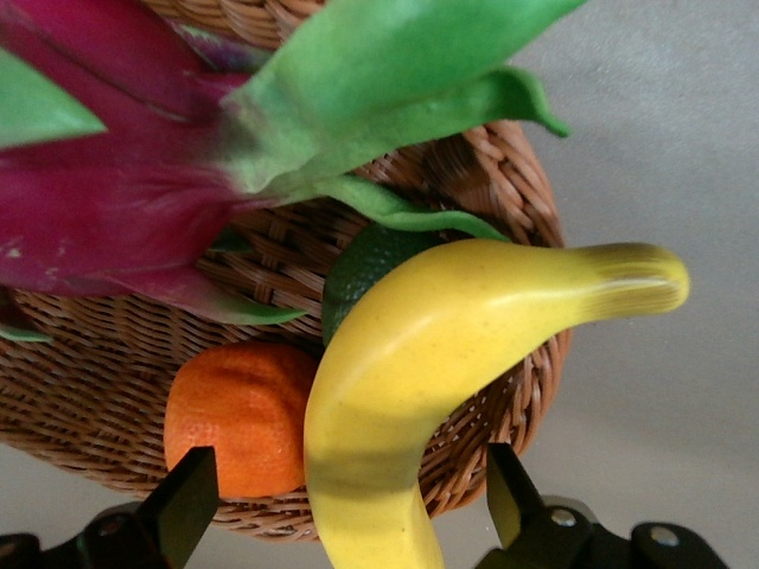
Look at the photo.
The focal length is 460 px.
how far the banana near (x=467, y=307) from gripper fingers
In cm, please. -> Looks like 8.6 centimeters.
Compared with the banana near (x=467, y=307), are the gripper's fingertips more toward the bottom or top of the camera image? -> The gripper's fingertips are nearer the bottom of the camera image than the banana near (x=467, y=307).
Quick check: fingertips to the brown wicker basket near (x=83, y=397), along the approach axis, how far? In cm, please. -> I'd say 7.6 centimeters.
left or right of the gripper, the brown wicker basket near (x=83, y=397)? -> Easy: left.
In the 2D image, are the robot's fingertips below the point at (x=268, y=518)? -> No.
